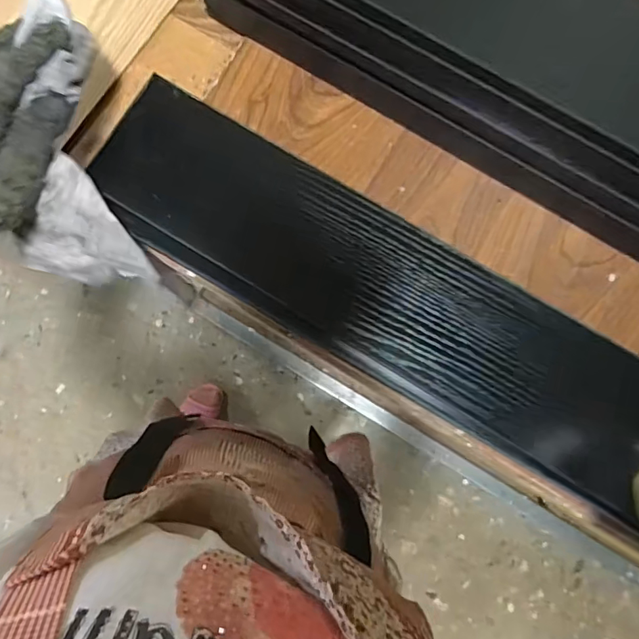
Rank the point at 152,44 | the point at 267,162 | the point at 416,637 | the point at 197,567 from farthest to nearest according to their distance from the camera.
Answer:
the point at 267,162
the point at 152,44
the point at 416,637
the point at 197,567

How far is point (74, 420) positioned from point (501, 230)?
1.080 meters

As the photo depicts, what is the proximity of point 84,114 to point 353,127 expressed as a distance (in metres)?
0.220

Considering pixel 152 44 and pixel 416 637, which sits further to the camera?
pixel 152 44

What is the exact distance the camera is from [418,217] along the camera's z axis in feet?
1.299

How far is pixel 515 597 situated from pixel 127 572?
1.264 m

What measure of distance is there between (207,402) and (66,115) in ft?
3.021

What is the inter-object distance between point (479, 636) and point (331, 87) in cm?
126.4

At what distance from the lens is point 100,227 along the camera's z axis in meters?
0.329

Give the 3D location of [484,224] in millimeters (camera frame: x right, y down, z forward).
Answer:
(130, -76, 405)

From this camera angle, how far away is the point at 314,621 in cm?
21.2

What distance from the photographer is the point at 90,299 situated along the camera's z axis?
3.885 ft

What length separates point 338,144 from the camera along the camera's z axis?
0.401 meters

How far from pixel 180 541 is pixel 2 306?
1.196 meters

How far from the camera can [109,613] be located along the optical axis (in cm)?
17.6

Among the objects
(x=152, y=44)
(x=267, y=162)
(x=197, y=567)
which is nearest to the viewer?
(x=197, y=567)

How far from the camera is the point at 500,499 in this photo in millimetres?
1217

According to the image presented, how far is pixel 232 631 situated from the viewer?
187mm

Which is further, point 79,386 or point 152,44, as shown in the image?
point 79,386

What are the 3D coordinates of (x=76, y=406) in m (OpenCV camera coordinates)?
(-0.586, 0.209, 1.145)

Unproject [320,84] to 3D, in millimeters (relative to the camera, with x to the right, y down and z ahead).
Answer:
(0, -195, 406)

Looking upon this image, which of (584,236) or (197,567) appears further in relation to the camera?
(584,236)

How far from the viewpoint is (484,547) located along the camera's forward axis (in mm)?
1203
